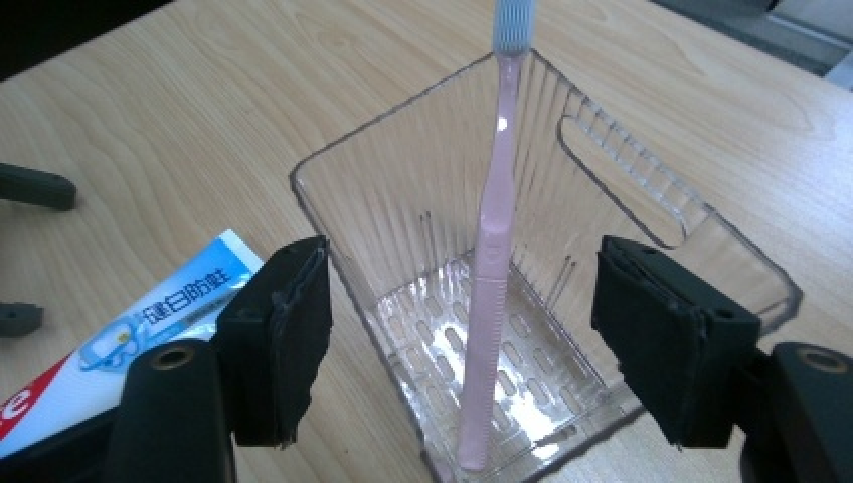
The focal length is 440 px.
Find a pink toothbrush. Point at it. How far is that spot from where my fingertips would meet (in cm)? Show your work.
Where the fingertips would meet: pixel (460, 266), depth ≈ 11.2 cm
Pink toothbrush: pixel (489, 272), depth ≈ 15.2 cm
Ahead = object depth - fingertip depth = 15.2 - 11.2 = 4.0 cm
Right of the fingertips ≈ 1.3 cm
Down from the fingertips ≈ 0.4 cm
Straight-line distance = √(ahead² + right² + down²) = √(4.0² + 1.3² + 0.4²) = 4.2 cm
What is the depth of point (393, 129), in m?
0.146
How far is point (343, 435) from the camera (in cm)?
19.6
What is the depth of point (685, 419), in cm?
7.1
